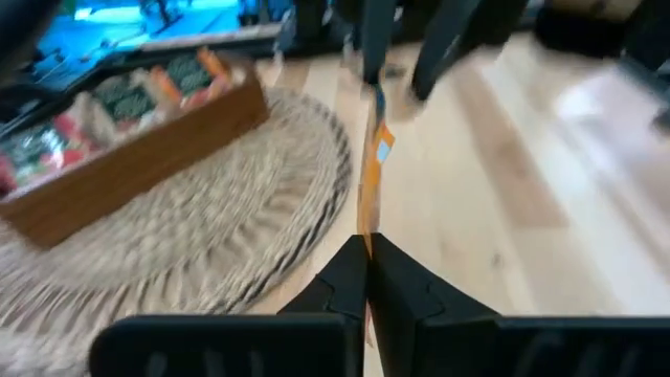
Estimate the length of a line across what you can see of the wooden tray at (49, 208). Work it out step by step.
Actual size: about 23.5 cm
Edge pixels: (22, 233), (257, 77)
Size in pixels = sqrt((257 - 22)^2 + (233 - 77)^2) = 282 px
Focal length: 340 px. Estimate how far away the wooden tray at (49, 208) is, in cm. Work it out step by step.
Depth = focal length * actual size / size in pixels = 340 * 23.5 / 282 = 28.3 cm
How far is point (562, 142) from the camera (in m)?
0.297
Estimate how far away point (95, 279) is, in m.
0.241
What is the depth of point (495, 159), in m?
0.291
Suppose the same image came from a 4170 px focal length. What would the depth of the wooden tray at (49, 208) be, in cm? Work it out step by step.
Depth = focal length * actual size / size in pixels = 4170 * 23.5 / 282 = 347.5 cm
